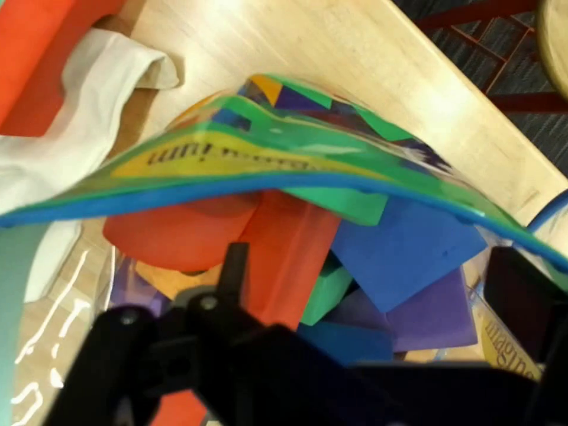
the spot at pixel (189,136) depth (from camera) (cm)	14.3
camera-to-spot at pixel (425,288) distance (cm)	27.6
depth of the spot at pixel (44,62) (cm)	29.4
3D dist the spot at pixel (429,68) to the spot at pixel (425,288) (cm)	20.5
Euclidean the spot at pixel (189,136)–the spot at pixel (513,109) (cm)	106.7
greater camera distance (the spot at pixel (148,74), the spot at pixel (513,109))	spot at pixel (513,109)
